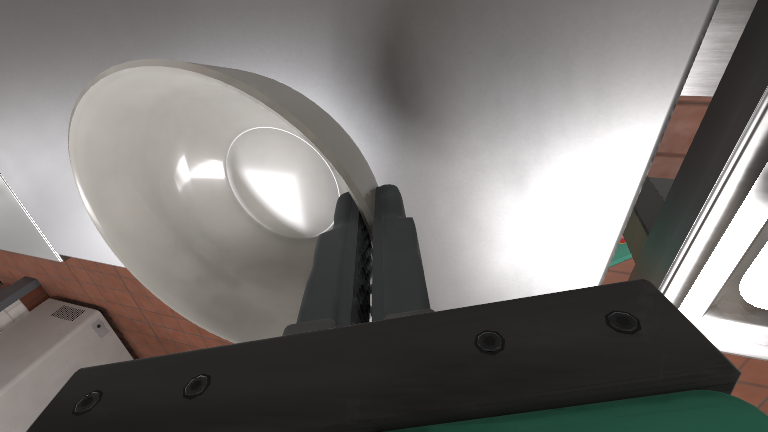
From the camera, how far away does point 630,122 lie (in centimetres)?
19.6

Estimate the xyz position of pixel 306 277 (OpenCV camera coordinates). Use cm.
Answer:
(-4.6, 3.7, 21.1)

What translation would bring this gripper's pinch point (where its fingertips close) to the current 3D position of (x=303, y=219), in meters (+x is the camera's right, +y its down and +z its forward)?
(-0.041, 0.005, 0.051)

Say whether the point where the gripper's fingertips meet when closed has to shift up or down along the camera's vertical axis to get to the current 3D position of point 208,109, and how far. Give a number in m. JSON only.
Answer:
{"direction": "up", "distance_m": 0.047}

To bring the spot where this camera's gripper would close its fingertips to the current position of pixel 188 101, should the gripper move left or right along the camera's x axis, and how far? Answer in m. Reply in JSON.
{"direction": "left", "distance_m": 0.085}

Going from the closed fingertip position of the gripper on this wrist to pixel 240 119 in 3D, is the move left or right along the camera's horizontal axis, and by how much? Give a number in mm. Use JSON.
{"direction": "left", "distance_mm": 65}

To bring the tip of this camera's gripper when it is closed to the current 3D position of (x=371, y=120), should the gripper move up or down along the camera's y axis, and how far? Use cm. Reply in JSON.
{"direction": "up", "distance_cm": 6.1}

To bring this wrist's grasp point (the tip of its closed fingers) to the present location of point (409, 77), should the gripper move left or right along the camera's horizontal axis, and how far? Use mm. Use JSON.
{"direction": "right", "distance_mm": 20}

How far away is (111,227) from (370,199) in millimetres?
140

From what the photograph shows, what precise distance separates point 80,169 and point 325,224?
0.368ft

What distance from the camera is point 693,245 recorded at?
0.243m

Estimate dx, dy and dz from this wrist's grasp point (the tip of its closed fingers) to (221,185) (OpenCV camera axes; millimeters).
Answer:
(-88, -14, 51)

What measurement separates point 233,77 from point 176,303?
0.141m

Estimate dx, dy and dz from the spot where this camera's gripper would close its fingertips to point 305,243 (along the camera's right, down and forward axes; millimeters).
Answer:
(-42, 20, 58)

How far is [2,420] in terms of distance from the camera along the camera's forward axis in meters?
2.075

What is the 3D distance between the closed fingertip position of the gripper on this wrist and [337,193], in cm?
4.0

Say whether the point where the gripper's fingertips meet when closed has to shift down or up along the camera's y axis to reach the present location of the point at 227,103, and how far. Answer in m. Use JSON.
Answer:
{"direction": "up", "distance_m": 0.049}

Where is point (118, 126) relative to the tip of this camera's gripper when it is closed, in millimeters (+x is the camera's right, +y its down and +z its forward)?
(-110, -36, 2)

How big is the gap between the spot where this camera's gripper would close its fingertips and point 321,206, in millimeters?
51

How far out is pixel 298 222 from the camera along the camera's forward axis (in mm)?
205
